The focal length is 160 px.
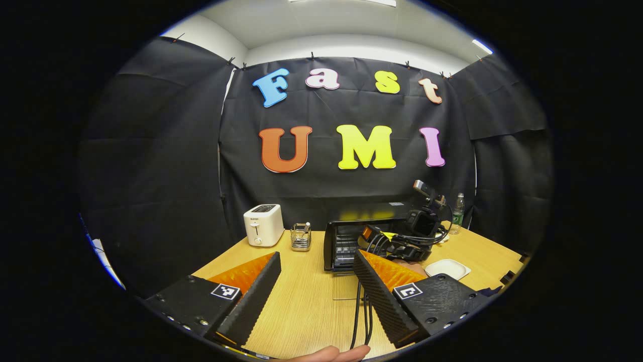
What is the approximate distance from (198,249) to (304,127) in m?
0.942

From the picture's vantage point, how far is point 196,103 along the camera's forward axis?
558 millimetres

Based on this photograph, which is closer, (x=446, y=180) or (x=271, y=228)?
(x=271, y=228)

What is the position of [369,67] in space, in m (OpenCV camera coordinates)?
(0.342, -0.906, 0.776)

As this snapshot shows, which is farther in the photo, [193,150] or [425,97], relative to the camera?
[425,97]

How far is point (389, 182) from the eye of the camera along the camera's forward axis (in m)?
0.801

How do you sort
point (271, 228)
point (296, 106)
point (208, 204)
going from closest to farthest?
point (271, 228), point (208, 204), point (296, 106)

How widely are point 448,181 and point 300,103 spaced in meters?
1.054

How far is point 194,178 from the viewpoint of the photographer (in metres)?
0.621

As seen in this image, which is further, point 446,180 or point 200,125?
point 446,180

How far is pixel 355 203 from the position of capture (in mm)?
812

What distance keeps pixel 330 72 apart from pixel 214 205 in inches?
45.64

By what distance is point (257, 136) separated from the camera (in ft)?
2.749

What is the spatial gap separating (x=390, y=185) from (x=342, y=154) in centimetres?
31.7

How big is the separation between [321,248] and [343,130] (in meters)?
0.670

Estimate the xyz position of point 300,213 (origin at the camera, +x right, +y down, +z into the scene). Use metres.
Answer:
(-0.102, 0.181, 0.834)

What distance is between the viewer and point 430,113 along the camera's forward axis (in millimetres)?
757

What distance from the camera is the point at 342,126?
82.0 cm

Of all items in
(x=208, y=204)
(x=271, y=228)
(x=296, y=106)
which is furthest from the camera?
(x=296, y=106)

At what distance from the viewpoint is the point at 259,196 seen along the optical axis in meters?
0.836

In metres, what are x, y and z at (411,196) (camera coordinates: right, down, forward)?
(0.513, 0.082, 0.791)

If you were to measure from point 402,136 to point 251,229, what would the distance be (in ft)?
3.014

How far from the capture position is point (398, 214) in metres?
0.399
